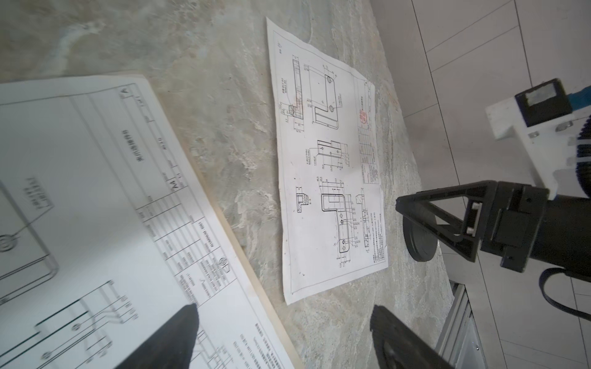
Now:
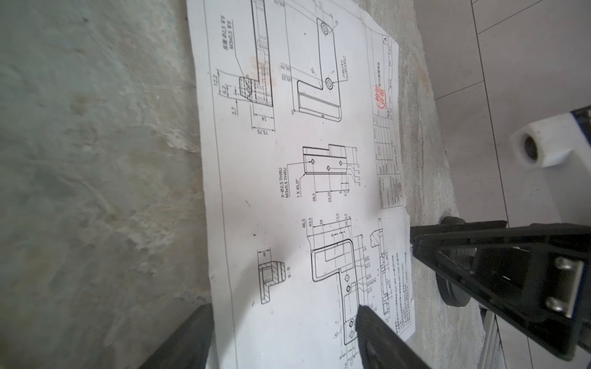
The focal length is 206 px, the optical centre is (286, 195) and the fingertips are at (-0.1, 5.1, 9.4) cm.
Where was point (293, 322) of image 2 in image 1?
[312, 227]
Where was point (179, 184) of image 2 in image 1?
[259, 144]
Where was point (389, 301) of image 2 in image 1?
[369, 240]
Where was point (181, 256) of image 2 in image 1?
[259, 175]
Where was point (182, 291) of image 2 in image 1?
[259, 190]
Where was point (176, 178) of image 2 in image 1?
[258, 142]
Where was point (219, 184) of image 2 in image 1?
[278, 150]
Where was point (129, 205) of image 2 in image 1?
[242, 150]
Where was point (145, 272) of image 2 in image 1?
[247, 178]
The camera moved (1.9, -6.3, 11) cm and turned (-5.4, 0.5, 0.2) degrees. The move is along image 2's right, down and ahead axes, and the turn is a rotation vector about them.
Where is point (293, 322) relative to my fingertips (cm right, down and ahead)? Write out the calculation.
Match in image 1: (312, 227)
Lens distortion: small
Without the rotation = (312, 227) rotated by (5.4, -0.5, -0.2) degrees = (310, 207)
Parallax in y = 207 - 322 = -115 px
Pixels from centre = 207 - 195 = 12 px
Depth = (focal length * move down - pixels from centre * move ahead) / parallax = (206 * (-6.3) - 12 * 11) / (-115) = (-1297.8 - 132) / (-115) = -1429.8 / (-115) = 12.4 cm
Right of the camera ≈ 0.5 cm
Down from the camera ≈ 7.1 cm
From the fingertips = (right, down, depth) - fingertips = (0.5, 7.1, 12.4) - (-0.1, 5.1, 9.4) = (0.6, 2.0, 3.0) cm
If I closed now, would that point be between the fingertips? no
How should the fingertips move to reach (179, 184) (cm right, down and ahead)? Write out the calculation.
Match in image 1: (259, 144)
Lens distortion: small
Without the rotation = (259, 144) rotated by (5.4, -0.5, -0.2) degrees = (256, 123)
Parallax in x = 256 - 179 = 77 px
Pixels from centre = 256 - 286 = -30 px
Depth = (focal length * move right - pixels from centre * move ahead) / parallax = (206 * 1.9 - (-30) * 11) / 77 = (391.4 - (-330)) / 77 = 721.4 / 77 = 9.4 cm
Right of the camera = (x - centre x) * depth / focal length = (179 - 286) * 9.4 / 206 = -4.9 cm
Down from the camera = (y - centre y) * depth / focal length = (184 - 195) * 9.4 / 206 = -0.5 cm
From the fingertips = (right, down, depth) - fingertips = (-4.9, -0.5, 9.4) - (-0.1, 5.1, 9.4) = (-4.8, -5.6, 0.0) cm
If I closed now, would that point be between the fingertips? no
